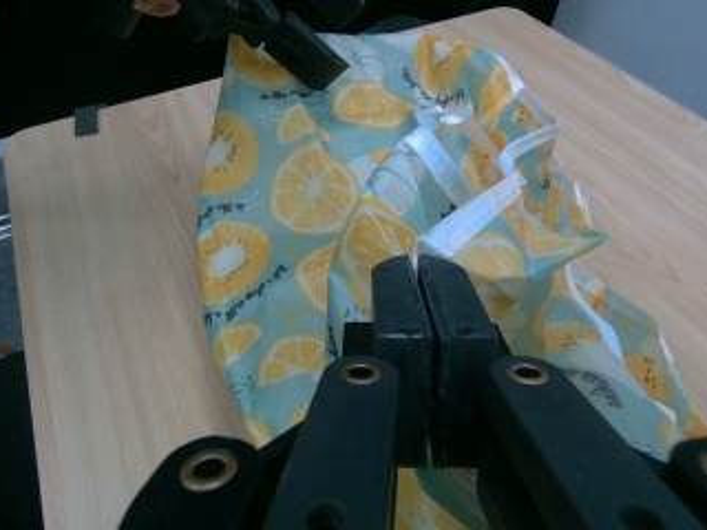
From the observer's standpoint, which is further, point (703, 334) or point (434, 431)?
point (703, 334)

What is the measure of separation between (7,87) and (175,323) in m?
1.171

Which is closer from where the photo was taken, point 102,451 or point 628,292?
point 102,451

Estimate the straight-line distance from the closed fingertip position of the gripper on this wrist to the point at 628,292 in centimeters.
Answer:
27.4

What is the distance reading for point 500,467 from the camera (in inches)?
2.67

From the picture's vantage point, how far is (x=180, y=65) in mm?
1239

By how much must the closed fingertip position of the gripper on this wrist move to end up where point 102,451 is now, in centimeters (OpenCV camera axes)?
(-15.1, 9.6, 15.6)

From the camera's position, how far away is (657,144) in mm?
422

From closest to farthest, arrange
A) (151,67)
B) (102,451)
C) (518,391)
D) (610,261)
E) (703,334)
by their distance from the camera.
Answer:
1. (518,391)
2. (102,451)
3. (703,334)
4. (610,261)
5. (151,67)

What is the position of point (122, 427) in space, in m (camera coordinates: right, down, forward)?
(-0.130, 0.092, 0.276)

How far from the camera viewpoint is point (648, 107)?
460mm

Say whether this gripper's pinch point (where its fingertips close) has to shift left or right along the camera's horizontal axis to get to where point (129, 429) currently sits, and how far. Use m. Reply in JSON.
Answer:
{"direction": "left", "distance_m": 0.140}

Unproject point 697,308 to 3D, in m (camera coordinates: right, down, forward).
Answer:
(0.231, 0.029, 0.312)

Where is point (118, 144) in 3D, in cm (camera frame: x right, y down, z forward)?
(-21.3, -11.0, 44.3)

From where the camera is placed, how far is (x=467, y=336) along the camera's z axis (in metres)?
0.077

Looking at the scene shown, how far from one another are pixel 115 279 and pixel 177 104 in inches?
8.61

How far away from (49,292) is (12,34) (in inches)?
41.16

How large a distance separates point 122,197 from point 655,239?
1.374 ft

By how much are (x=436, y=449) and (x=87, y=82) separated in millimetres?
1383

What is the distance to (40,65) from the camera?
44.70 inches

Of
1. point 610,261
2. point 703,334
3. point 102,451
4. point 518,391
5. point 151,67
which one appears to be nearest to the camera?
point 518,391

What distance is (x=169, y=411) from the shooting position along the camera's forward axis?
0.280 m

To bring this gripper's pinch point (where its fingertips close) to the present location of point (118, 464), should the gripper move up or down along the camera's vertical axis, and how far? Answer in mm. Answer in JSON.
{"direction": "down", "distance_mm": 101}

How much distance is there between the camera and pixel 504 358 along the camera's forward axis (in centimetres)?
7.3

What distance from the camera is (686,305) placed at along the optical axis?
31.4 cm

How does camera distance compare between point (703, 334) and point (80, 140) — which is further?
point (80, 140)

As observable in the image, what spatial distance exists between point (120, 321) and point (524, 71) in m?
0.457
